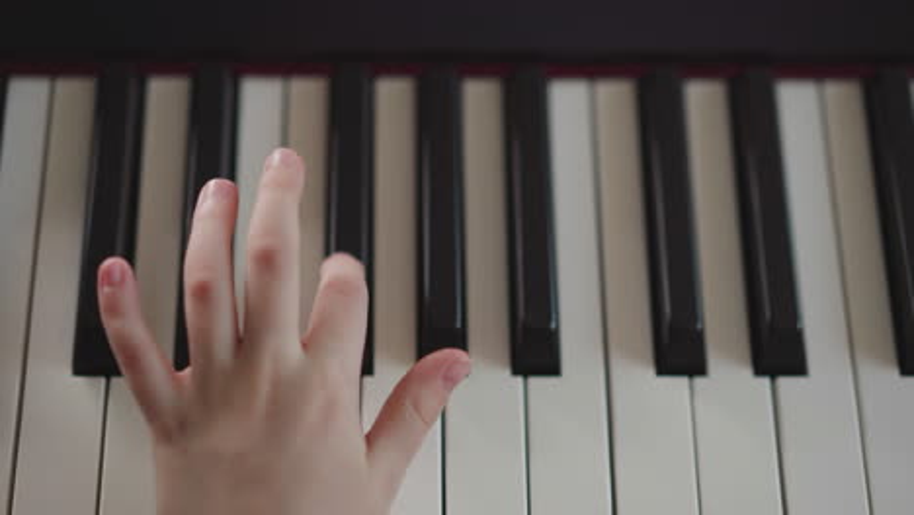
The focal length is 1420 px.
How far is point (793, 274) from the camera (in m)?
0.41
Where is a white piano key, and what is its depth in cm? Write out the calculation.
Pixel: (315, 176)
Edges: (305, 328), (307, 77)
Size in the image = sqrt((307 - 305)^2 + (328 - 77)^2) = 251 px
True size ≈ 7.5 cm
Depth = focal length * true size / size in the image = 1420 * 7.5 / 251 = 42.4 cm
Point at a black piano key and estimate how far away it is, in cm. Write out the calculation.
Pixel: (108, 205)
Edges: (88, 373), (124, 69)
Size in the image = sqrt((124 - 88)^2 + (373 - 69)^2) = 306 px
True size ≈ 8.9 cm
Depth = focal length * true size / size in the image = 1420 * 8.9 / 306 = 41.3 cm
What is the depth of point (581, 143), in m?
0.42
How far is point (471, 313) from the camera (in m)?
0.41
